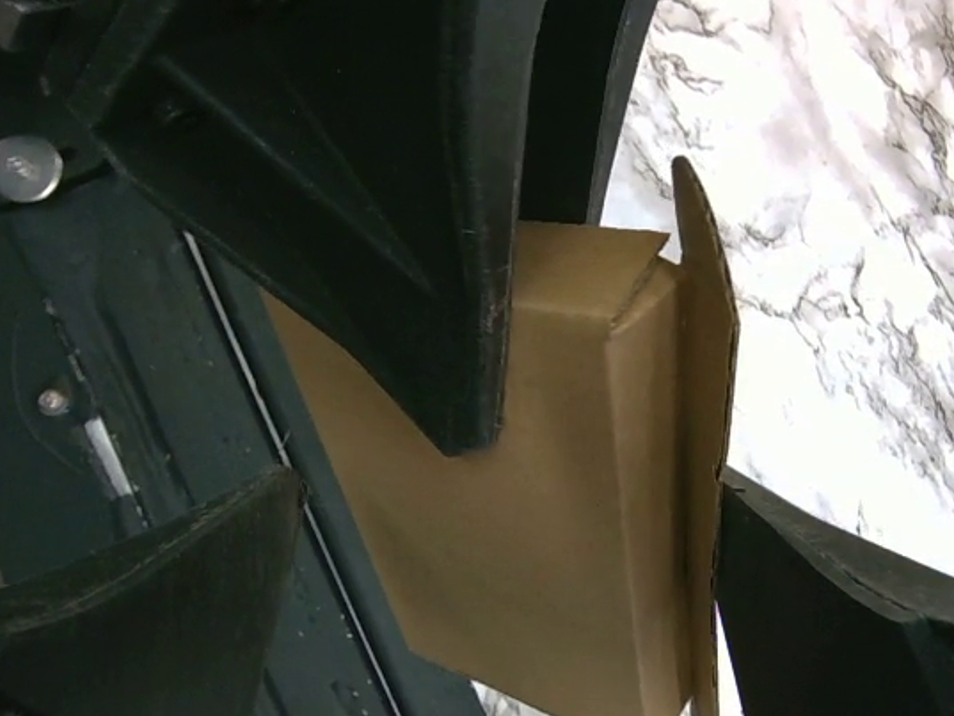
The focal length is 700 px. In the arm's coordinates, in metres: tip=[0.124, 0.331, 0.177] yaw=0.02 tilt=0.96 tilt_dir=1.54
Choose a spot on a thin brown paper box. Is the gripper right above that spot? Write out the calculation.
Thin brown paper box: at (544, 562)
Going straight down, the gripper lands at: (495, 481)
Gap right in the picture ≈ 0.011 m
Gap up in the picture ≈ -0.017 m
Picture right, in the arm's axes = (cos(yaw), sin(yaw)) = (cos(0.02), sin(0.02)) = (1.000, 0.020)
Picture up, in the arm's axes = (-sin(yaw), cos(yaw)) = (-0.020, 1.000)
Move = gap right × picture right + gap up × picture up = 0.011 × (1.000, 0.020) + (-0.017) × (-0.020, 1.000) = (0.011, -0.017) m
Goal = tip + move = (0.124, 0.331) + (0.011, -0.017) = (0.135, 0.314) m
Length of the move = √(0.011² + (-0.017)²) = 0.02025 m
Lined up (within 0.02 m)? 0.02025 ≥ 0.02, so no
